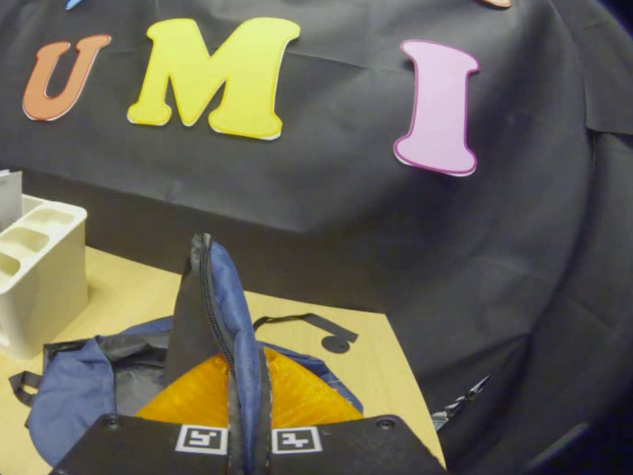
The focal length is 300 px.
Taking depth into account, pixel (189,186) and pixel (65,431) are 53.2 cm apart.
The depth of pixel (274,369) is 11.9 cm.
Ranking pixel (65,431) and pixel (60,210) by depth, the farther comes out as pixel (60,210).
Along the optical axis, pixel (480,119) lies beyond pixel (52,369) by 24.9 cm.
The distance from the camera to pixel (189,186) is 55.3 cm.
